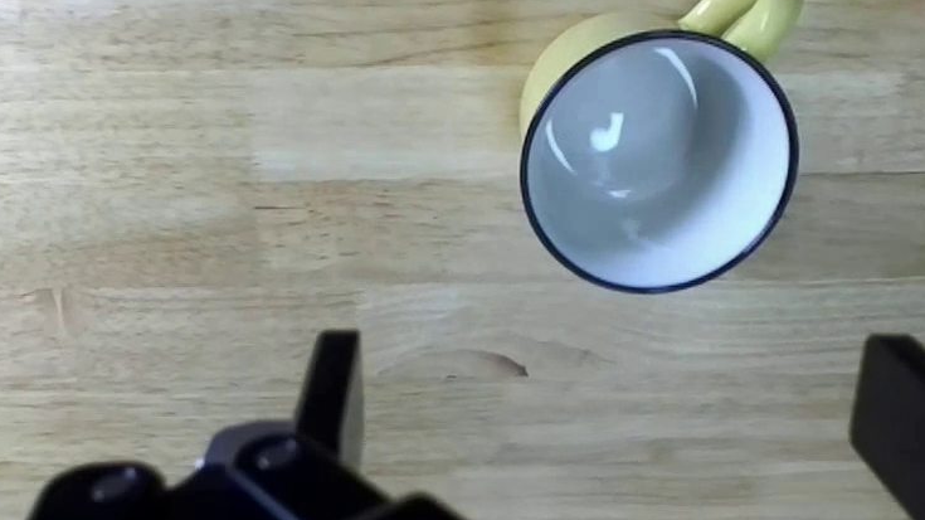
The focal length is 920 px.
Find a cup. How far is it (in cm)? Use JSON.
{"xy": [657, 116], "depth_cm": 39.6}
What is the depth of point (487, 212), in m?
0.42
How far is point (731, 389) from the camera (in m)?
0.46
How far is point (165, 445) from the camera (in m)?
0.47
